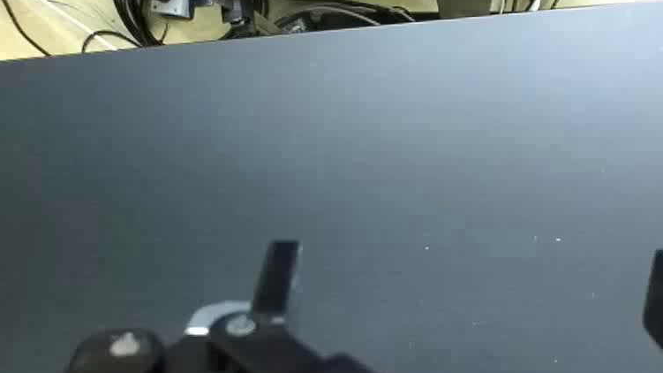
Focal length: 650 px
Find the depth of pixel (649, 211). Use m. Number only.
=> 0.571
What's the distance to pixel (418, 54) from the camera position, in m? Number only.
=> 0.603
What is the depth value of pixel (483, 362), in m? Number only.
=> 0.609
